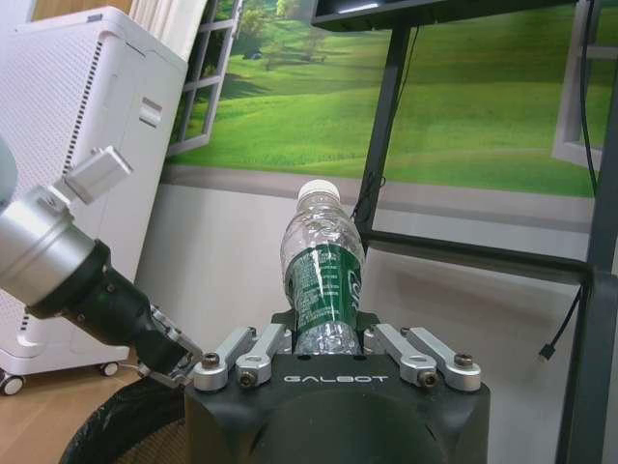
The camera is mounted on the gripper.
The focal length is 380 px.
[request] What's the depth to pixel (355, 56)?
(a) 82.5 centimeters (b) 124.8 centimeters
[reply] b
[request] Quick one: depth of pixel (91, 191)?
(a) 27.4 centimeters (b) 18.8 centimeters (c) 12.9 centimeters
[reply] a
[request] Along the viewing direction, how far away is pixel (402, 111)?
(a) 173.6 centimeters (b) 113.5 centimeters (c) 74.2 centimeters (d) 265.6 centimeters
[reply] b
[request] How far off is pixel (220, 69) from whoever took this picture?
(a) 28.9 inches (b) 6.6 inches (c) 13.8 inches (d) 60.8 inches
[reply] d
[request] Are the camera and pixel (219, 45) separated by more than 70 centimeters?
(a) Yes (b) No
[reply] a
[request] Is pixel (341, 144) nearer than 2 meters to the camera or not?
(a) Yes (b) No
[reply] a
